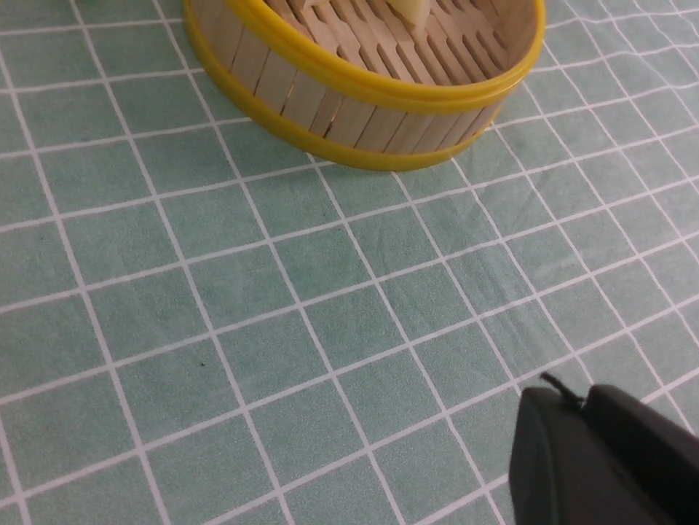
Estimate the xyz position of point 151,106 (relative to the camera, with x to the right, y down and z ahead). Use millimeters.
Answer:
(-110, -86, 362)

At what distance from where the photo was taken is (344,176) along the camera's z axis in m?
0.39

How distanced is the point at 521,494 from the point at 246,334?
216 millimetres

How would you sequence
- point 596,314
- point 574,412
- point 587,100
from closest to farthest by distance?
point 574,412 < point 596,314 < point 587,100

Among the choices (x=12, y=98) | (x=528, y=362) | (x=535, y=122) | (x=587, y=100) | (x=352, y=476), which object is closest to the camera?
(x=352, y=476)

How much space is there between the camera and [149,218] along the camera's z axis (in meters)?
0.33

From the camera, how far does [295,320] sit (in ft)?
1.07

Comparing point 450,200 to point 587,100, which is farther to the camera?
point 587,100

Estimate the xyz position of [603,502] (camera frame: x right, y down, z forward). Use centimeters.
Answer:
(3.2, 3.1, 8.6)

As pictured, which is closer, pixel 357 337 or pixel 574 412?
pixel 574 412

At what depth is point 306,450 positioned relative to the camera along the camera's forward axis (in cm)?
29.7

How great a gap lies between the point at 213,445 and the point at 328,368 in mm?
68

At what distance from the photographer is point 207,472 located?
27.7cm

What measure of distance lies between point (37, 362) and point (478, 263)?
0.24 metres

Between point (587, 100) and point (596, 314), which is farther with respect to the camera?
point (587, 100)

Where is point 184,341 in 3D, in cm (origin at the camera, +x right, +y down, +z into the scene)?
(-7.7, 3.7, 30.2)

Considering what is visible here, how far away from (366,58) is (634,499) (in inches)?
13.72

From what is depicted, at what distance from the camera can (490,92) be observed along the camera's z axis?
37.6cm

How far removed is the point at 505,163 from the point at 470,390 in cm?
17.1

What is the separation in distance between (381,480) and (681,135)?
39.6 centimetres

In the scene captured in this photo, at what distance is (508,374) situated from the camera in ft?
1.18

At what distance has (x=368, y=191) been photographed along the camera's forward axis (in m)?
0.39

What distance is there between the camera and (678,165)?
51.6cm
